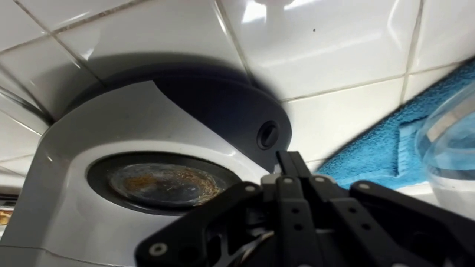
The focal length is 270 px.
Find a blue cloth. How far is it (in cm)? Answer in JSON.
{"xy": [374, 155], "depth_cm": 27.5}
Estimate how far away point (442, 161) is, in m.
0.219
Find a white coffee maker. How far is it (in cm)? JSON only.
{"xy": [122, 115], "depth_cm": 19.1}
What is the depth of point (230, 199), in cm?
11.1
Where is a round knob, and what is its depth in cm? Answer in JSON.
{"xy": [268, 135], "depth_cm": 21.4}
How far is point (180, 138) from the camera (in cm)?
18.9
